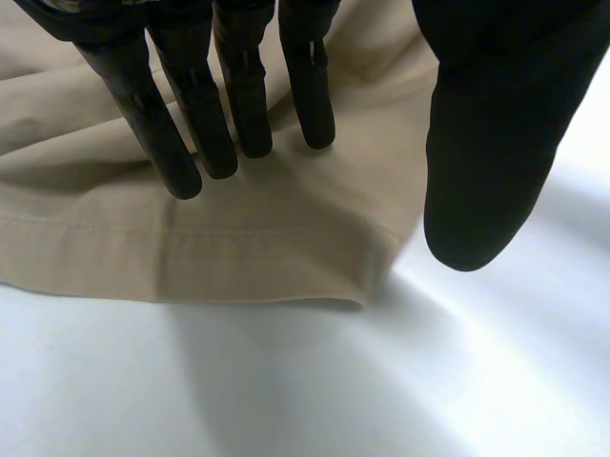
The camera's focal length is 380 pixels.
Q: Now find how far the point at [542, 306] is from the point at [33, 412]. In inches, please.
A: ~7.9 inches
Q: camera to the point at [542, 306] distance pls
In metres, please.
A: ~0.148 metres
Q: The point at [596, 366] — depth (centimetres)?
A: ~13.6 centimetres
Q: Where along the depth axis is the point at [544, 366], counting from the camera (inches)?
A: ~5.4 inches
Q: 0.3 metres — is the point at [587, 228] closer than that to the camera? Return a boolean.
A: True
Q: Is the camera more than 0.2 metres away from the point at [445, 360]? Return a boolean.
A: False
